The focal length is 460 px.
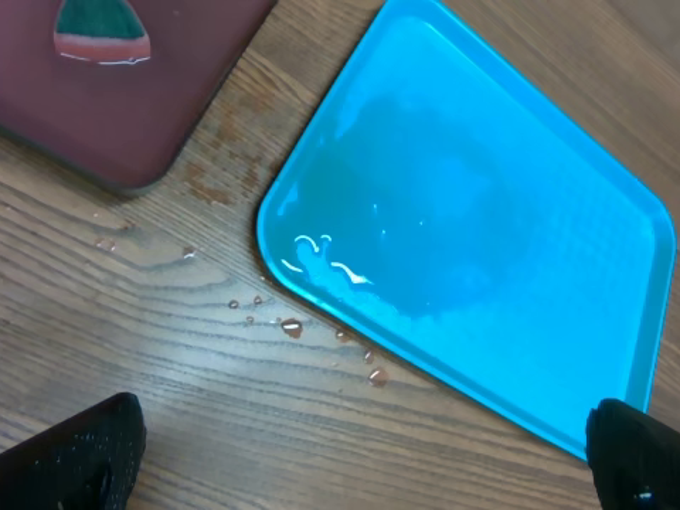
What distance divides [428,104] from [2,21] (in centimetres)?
30.5

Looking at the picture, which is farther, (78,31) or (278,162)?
(278,162)

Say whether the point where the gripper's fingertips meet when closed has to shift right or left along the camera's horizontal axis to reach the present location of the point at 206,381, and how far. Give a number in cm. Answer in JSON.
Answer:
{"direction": "left", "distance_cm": 9.0}

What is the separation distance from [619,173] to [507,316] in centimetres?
22.4

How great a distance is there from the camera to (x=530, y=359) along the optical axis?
0.400 metres

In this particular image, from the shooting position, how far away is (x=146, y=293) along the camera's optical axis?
29.4 centimetres

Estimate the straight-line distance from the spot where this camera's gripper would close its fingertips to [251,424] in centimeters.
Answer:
23.2

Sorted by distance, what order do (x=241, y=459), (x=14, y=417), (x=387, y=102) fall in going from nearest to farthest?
(x=14, y=417) < (x=241, y=459) < (x=387, y=102)

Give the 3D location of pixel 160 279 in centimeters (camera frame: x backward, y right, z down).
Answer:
(-29.9, -11.3, 1.6)

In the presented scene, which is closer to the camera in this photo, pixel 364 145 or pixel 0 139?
pixel 0 139

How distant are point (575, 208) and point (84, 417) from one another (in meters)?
0.476

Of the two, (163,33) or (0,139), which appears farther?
(163,33)

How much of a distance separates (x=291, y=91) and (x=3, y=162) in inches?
7.57

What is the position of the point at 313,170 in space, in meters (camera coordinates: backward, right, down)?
(-0.352, -0.019, -0.064)

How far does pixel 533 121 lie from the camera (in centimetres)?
45.3

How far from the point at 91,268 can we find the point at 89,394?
0.242 ft

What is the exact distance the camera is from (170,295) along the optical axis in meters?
0.299

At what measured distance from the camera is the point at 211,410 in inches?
11.68

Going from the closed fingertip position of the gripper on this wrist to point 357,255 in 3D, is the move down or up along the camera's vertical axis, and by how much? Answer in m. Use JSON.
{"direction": "up", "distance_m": 0.033}

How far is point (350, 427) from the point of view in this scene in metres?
0.330

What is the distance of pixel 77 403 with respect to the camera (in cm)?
27.0

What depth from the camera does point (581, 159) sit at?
47.2 cm

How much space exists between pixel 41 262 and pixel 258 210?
0.437 feet

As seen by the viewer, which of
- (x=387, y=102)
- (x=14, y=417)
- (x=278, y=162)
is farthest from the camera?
(x=387, y=102)

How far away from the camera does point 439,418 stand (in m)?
0.358

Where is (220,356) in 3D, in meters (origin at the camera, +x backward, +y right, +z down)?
(-0.304, -0.078, 0.066)

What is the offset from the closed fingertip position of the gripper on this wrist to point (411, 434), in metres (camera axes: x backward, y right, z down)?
(-0.252, 0.050, 0.103)
